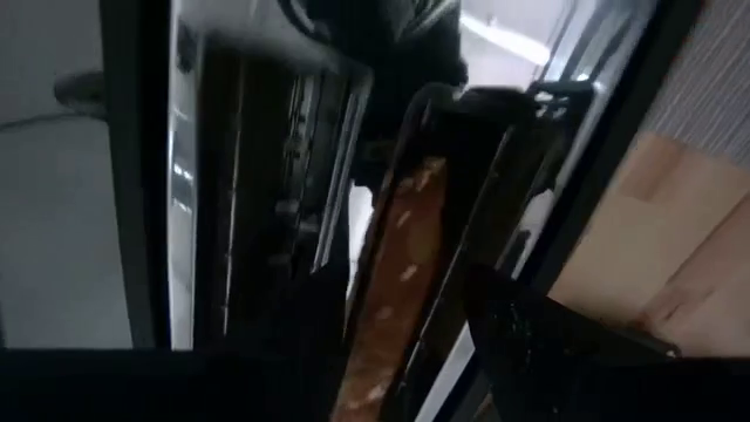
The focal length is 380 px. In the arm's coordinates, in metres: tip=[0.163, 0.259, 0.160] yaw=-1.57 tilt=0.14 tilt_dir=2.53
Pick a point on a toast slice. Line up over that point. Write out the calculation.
Toast slice: pixel (393, 281)
Where the gripper would land: (412, 280)
Gap right in the picture ~ -0.005 m
Gap up in the picture ~ 0.004 m
Picture right, in the arm's axes = (cos(yaw), sin(yaw)) = (cos(-1.57), sin(-1.57)) = (0.001, -1.000)
Picture up, in the arm's axes = (-sin(yaw), cos(yaw)) = (1.000, 0.001)
Move = gap right * picture right + gap up * picture up = -0.005 * (0.001, -1.000) + 0.004 * (1.000, 0.001) = (0.004, 0.005) m
Goal = tip + move = (0.163, 0.259) + (0.004, 0.005) = (0.167, 0.264) m
Length of the move = sqrt(0.004**2 + 0.005**2) = 0.006 m
Lined up already (within 0.02 m)? 0.006 < 0.02, so yes
